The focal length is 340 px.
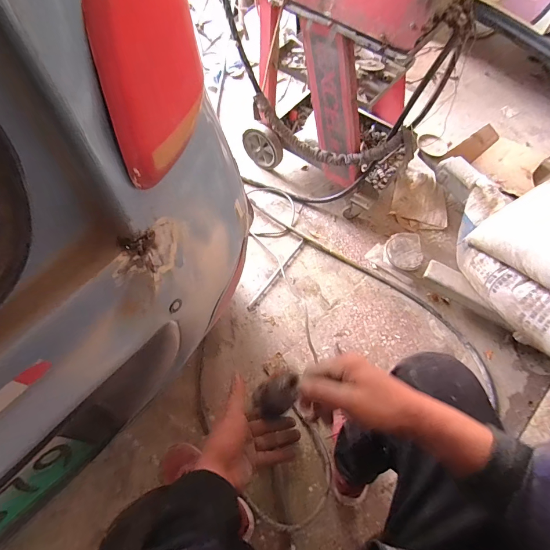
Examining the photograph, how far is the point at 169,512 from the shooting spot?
1.297ft

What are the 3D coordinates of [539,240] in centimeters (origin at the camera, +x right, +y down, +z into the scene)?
(64.0, -8.3, 81.4)

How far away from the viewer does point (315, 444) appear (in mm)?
935

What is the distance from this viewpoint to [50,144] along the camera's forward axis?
354mm

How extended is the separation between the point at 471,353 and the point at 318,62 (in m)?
1.02

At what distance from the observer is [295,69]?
1.12 metres

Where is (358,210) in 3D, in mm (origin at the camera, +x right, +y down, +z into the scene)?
(311, -239, 1257)

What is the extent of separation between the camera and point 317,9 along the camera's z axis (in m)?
0.88

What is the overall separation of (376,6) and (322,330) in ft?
2.88

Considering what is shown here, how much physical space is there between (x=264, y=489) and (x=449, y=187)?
1264mm

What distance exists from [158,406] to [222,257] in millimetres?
551

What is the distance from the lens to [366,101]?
3.449 ft

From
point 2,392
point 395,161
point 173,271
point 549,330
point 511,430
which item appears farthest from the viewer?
point 395,161

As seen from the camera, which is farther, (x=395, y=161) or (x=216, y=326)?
(x=395, y=161)

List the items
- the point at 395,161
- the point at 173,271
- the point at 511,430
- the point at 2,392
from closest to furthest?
1. the point at 2,392
2. the point at 173,271
3. the point at 511,430
4. the point at 395,161

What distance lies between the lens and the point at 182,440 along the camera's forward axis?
3.020ft

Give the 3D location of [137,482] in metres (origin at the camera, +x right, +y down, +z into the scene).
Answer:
(-0.360, 0.546, 0.885)

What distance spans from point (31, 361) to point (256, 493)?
2.286 feet

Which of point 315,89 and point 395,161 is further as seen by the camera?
point 395,161

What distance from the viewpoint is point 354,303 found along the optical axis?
115.3 cm

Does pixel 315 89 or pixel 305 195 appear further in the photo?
pixel 305 195

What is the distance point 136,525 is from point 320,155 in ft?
3.60

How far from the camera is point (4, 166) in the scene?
28.6cm
